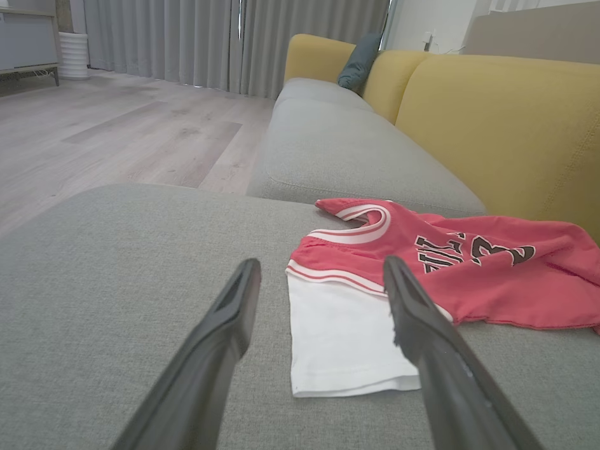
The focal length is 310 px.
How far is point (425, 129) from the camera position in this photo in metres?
1.208

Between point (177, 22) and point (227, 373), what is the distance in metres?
4.034

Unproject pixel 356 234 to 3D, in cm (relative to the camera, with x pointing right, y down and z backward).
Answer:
(6.4, 1.1, -34.6)

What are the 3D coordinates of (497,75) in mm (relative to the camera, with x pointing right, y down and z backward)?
(552, -418, -835)

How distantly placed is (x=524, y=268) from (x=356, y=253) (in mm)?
209

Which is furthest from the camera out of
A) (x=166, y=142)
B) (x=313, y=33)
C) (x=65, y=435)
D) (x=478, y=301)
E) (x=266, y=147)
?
(x=313, y=33)

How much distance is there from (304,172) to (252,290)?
23.29 inches

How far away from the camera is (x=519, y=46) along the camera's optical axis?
3.888 ft

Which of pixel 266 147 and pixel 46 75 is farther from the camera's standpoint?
pixel 46 75

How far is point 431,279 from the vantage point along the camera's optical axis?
0.944 feet

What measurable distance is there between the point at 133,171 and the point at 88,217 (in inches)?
44.11

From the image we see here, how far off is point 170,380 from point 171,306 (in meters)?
0.210

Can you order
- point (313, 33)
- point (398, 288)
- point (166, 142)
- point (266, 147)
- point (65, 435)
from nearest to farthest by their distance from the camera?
point (398, 288), point (65, 435), point (266, 147), point (166, 142), point (313, 33)

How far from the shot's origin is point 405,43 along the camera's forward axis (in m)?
2.509

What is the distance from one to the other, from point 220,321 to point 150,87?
354.0 centimetres

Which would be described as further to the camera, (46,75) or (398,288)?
(46,75)

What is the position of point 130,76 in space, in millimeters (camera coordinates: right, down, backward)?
(-1781, -1563, -3398)

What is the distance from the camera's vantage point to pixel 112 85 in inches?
111.36

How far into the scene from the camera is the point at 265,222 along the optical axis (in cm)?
40.0

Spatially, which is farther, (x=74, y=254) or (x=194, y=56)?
(x=194, y=56)

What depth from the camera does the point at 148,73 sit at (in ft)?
11.525

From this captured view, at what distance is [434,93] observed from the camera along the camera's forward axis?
1.191 meters

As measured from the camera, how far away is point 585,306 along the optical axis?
28.5 cm
